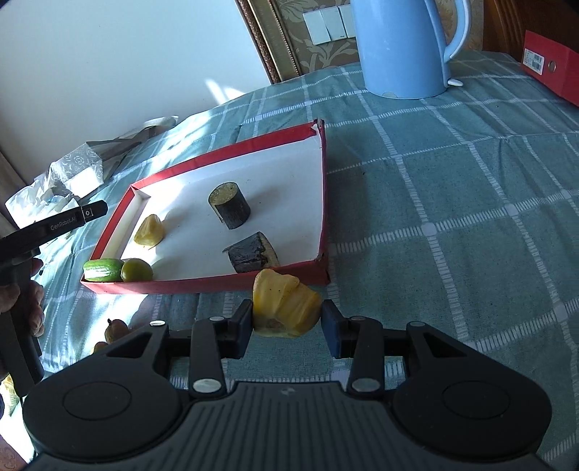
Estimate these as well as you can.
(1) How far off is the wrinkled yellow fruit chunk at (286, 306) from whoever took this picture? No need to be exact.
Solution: approximately 12 centimetres
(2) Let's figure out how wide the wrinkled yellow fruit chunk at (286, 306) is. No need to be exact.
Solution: approximately 3 centimetres
